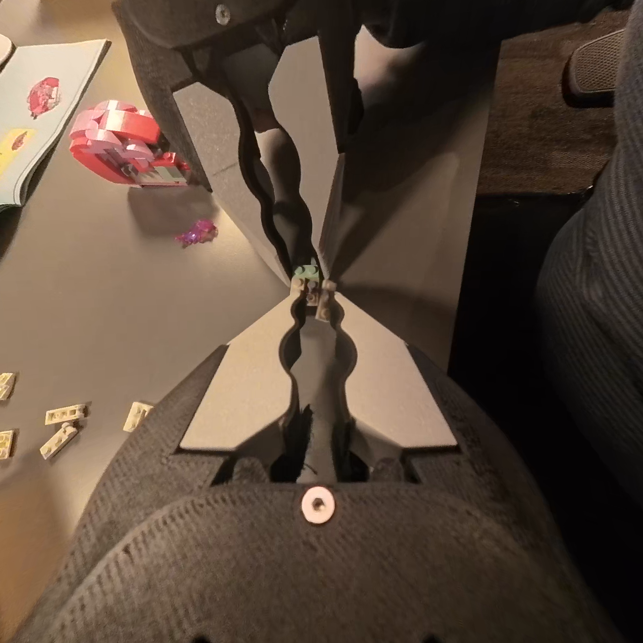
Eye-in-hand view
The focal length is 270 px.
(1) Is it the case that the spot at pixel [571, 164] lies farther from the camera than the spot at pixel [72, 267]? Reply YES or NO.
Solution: YES
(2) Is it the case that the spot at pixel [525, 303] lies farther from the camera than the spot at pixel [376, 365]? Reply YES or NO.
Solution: YES
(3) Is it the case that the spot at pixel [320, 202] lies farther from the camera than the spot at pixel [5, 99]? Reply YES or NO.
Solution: NO
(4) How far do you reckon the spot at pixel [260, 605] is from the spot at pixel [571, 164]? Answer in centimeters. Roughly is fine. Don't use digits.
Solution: one hundred twenty-nine centimetres
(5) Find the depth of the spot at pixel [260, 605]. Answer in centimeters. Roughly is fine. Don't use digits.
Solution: four centimetres
